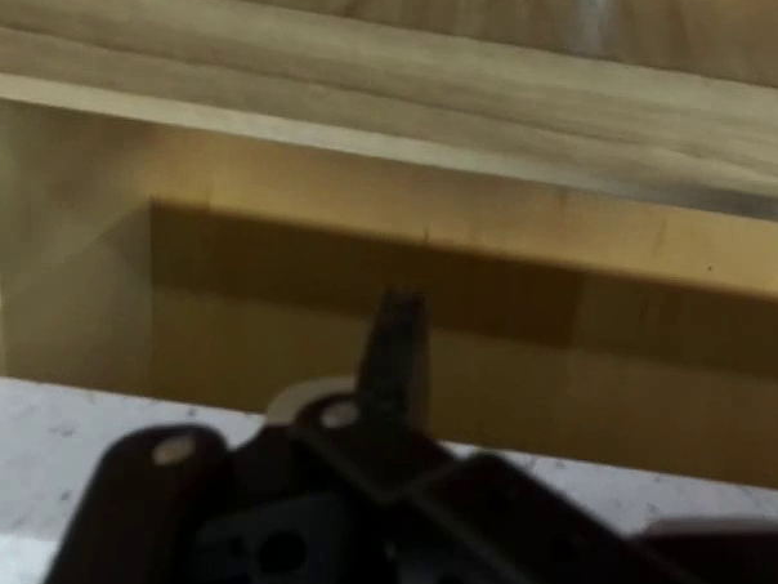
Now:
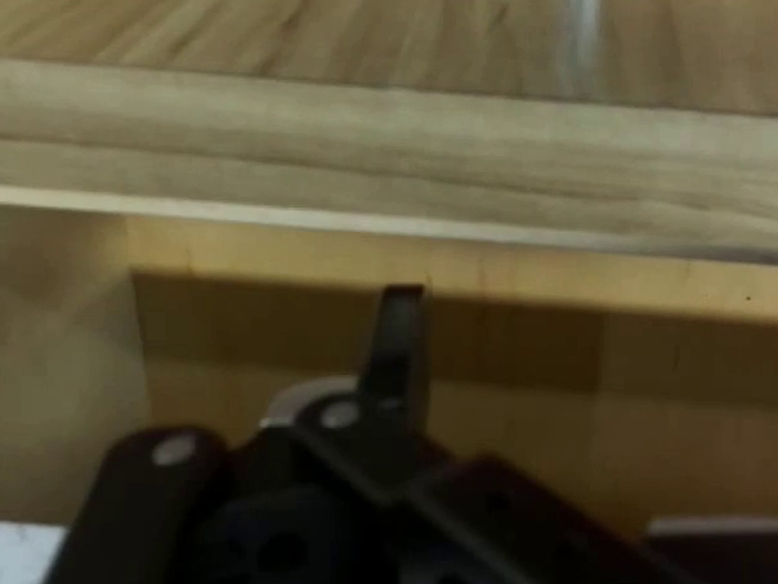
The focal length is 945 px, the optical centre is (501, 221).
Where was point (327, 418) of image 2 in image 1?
on the gripper
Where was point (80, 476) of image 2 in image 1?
[95, 382]
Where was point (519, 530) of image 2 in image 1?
on the gripper
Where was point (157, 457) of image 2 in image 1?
on the gripper
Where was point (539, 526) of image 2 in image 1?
on the gripper
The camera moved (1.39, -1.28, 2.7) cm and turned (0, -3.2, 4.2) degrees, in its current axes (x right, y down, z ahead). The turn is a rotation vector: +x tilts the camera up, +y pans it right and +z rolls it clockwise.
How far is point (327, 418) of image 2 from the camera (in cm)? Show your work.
In image 1: it moves with the camera, so can't triangulate
Estimated depth ≈ 11.5 cm
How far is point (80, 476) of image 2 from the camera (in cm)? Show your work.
In image 1: (95, 382)
Lens distortion: small
With the camera's turn undone = (95, 382) rotated by (0, 3.2, -4.2) degrees = (169, 405)
Shift in x = 169 - 80 = 89 px
Pixels from centre = 169 - 501 = -332 px
Depth = (focal length * move right - pixels from centre * move ahead) / shift = (945 * 1.39 - (-332) * 2.7) / 89 = (1313.55 - (-896.4)) / 89 = 2209.95 / 89 = 24.8 cm
